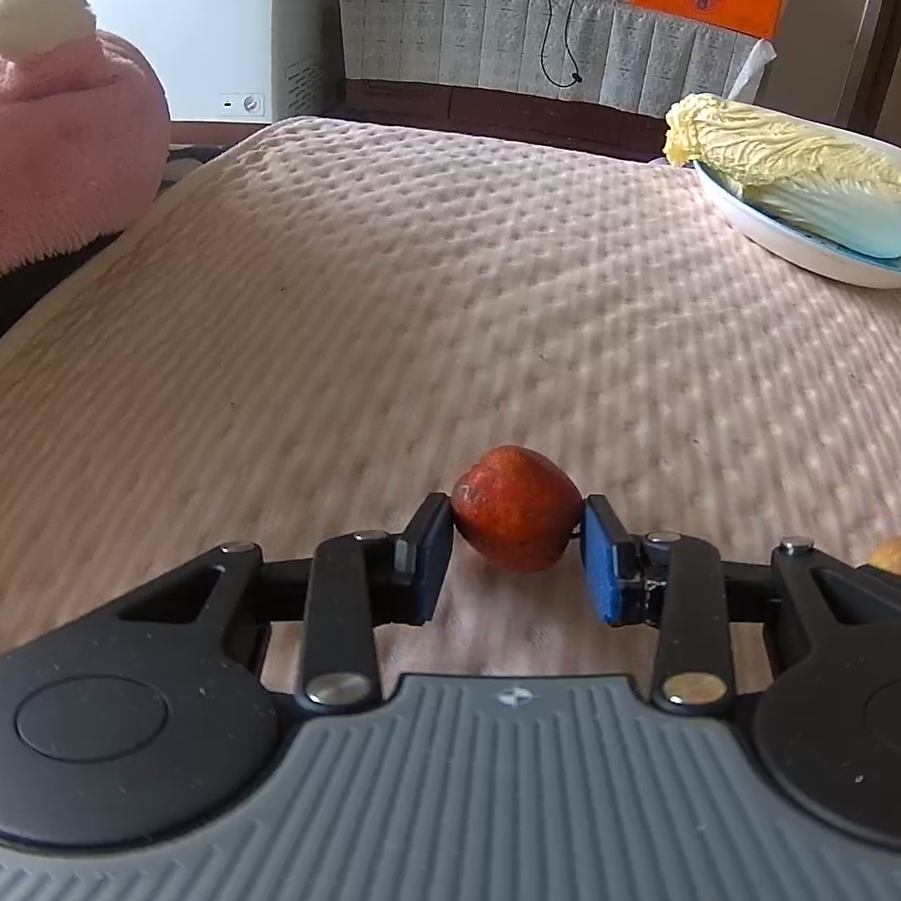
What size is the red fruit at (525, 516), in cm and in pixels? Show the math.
Actual size ≈ 3.0 cm
Edges: (474, 465), (562, 553)
Size in the image = sqrt((562 - 474)^2 + (553 - 465)^2) = 124 px
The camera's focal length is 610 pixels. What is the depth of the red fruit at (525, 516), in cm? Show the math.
Distance from the camera = focal length * actual size / size in the image = 610 * 3.0 / 124 = 14.8 cm
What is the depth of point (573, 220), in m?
0.354
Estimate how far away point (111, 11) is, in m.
1.203
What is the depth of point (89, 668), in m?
0.053
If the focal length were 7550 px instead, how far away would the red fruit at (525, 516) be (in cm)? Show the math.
Distance from the camera = focal length * actual size / size in the image = 7550 * 3.0 / 124 = 182.7 cm
